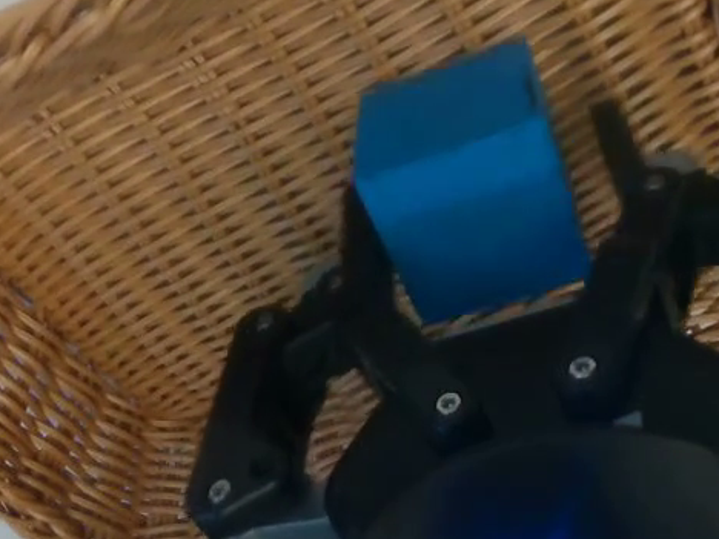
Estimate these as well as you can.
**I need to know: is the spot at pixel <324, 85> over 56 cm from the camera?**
nope

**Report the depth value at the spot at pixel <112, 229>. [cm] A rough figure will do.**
31 cm

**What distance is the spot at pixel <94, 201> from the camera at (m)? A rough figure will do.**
0.30 m

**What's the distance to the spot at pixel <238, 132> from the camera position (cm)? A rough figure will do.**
29 cm

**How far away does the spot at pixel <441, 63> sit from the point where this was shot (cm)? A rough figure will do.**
27 cm

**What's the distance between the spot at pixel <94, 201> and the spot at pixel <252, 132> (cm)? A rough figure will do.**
6 cm

